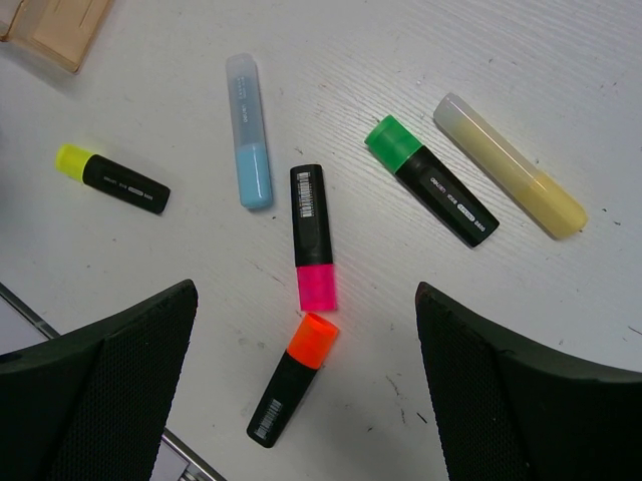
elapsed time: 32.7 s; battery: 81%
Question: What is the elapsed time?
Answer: 32.7 s

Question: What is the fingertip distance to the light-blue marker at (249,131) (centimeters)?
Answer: Approximately 18.3 centimetres.

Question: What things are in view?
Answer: Highlighters, a box or tray, a tabletop, gripper fingers

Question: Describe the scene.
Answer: Several highlighters in different colors lie scattered on a light, scuffed tabletop. Two dark gripper fingers reach in from the bottom, and part of a box or tray shows in the top left corner.

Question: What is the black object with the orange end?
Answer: It is a highlighter with a black body and an orange cap.

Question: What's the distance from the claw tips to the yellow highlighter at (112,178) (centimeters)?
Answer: 24.6 centimetres in a straight line.

